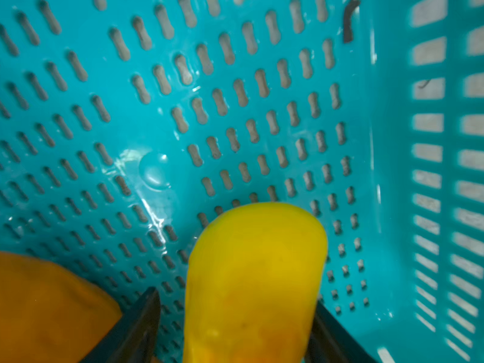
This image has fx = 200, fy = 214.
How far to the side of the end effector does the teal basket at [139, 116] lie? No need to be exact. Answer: That's 0.04 m left.
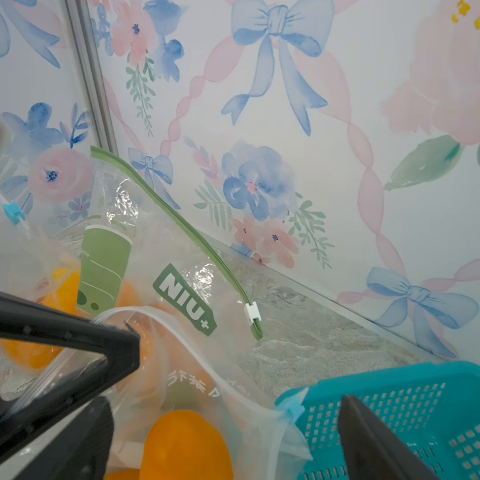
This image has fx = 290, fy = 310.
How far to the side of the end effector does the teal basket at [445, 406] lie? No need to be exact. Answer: That's 0.26 m right.
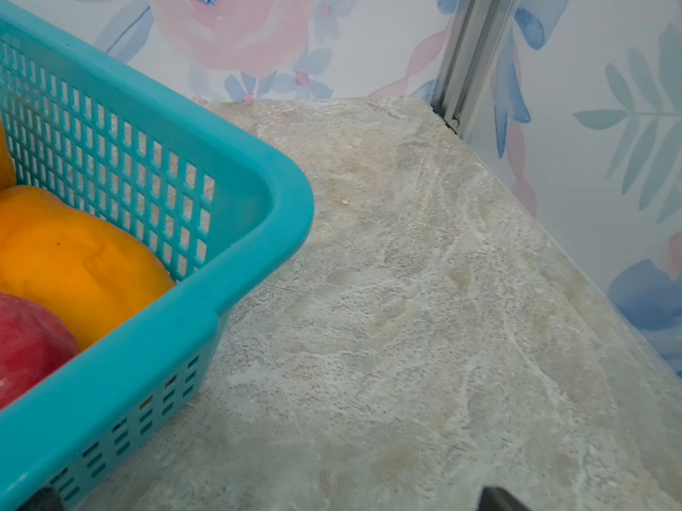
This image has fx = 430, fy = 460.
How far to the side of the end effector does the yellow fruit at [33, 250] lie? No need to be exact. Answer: That's 0.10 m left.
